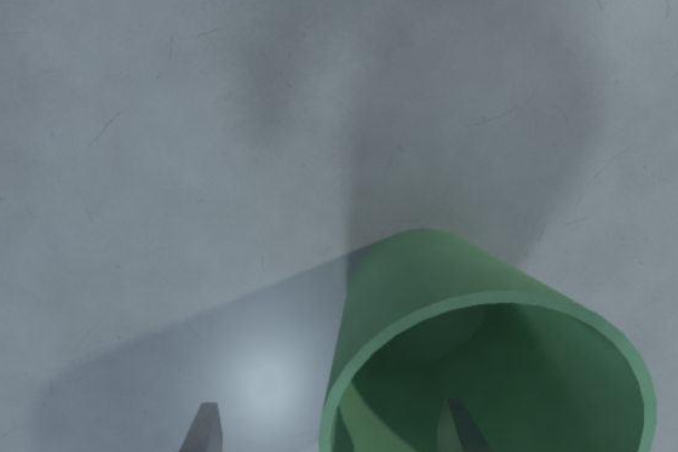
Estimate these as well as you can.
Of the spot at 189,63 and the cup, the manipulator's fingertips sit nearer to the cup.
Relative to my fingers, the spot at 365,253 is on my right.
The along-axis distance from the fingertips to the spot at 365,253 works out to 0.09 metres.
